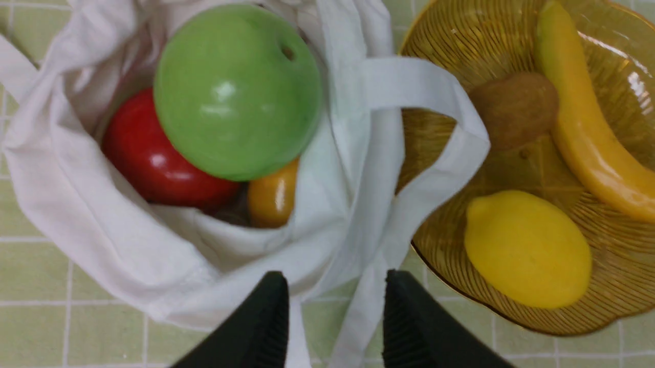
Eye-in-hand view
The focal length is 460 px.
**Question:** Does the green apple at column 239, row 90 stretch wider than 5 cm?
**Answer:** yes

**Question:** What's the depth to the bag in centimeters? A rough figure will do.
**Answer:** 20

